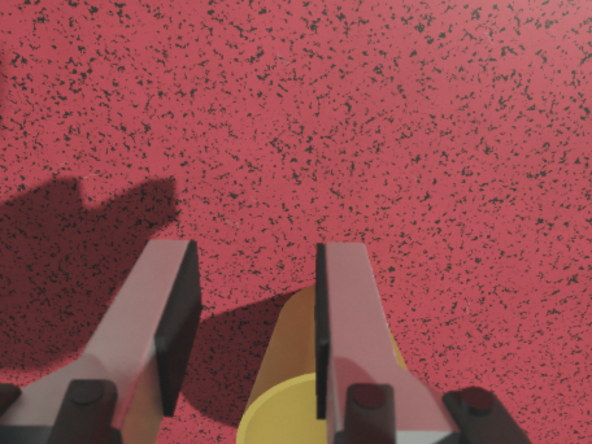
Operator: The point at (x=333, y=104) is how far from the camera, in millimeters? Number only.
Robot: 241
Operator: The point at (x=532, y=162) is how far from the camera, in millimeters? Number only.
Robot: 250
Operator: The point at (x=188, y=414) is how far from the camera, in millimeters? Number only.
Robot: 323
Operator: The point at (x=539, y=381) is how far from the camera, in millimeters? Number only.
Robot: 305
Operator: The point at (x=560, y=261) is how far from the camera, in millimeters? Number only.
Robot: 272
